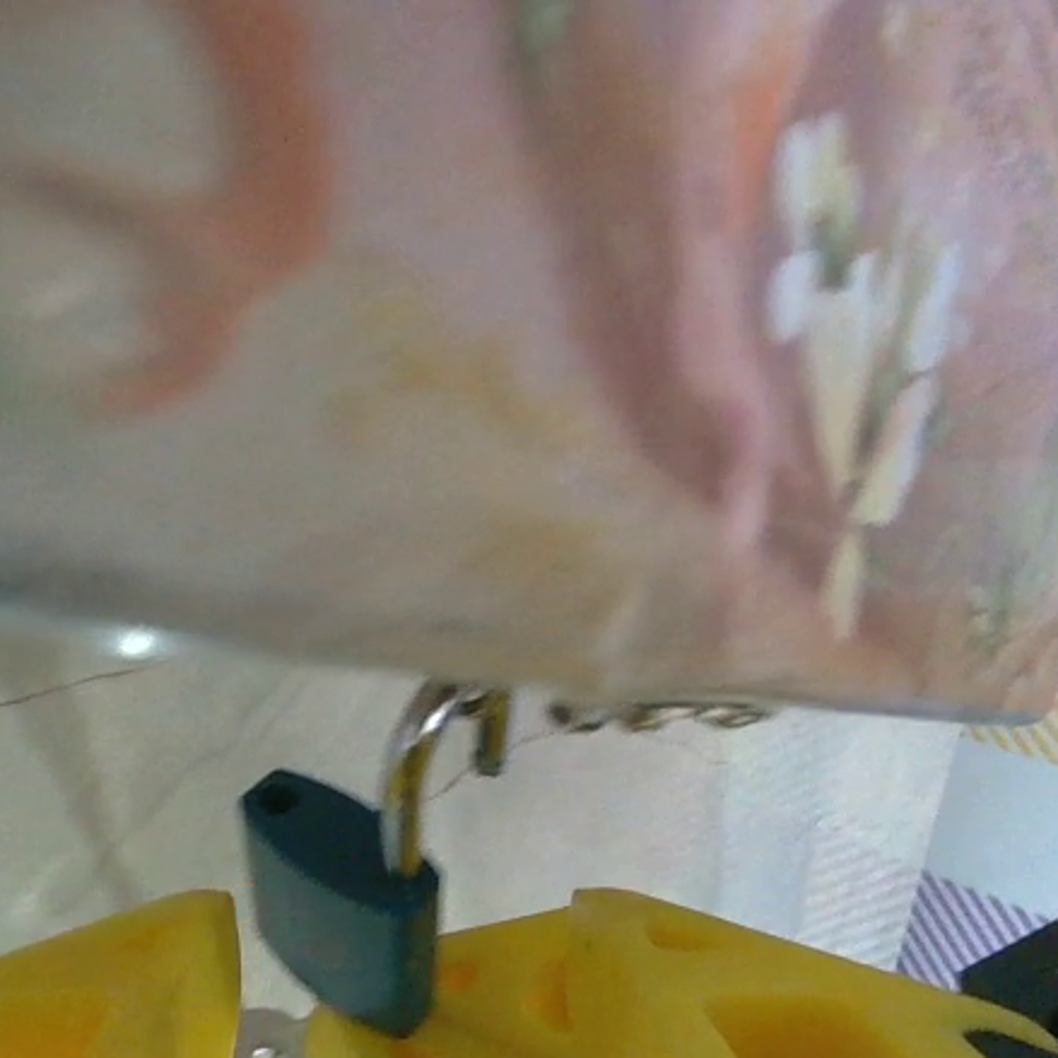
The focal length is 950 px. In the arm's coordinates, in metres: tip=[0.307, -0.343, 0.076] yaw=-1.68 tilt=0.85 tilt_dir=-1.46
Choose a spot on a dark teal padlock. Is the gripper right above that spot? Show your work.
Dark teal padlock: at (336, 897)
Going straight down, the gripper lands at: (358, 914)
Offset right in the picture ≈ -0.001 m
Offset up in the picture ≈ 0.002 m
Picture right, in the arm's axes = (cos(yaw), sin(yaw)) = (cos(-1.68), sin(-1.68)) = (-0.109, -0.994)
Picture up, in the arm's axes = (-sin(yaw), cos(yaw)) = (0.994, -0.109)
Move = offset right × picture right + offset up × picture up = -0.001 × (-0.109, -0.994) + 0.002 × (0.994, -0.109) = (0.002, 0.001) m
New position = tip + move = (0.307, -0.343) + (0.002, 0.001) = (0.309, -0.342) m
Distance to move = √(0.002² + 0.001²) = 0.002 m
Lined up (within 0.02 m)? 0.002 < 0.02, so yes
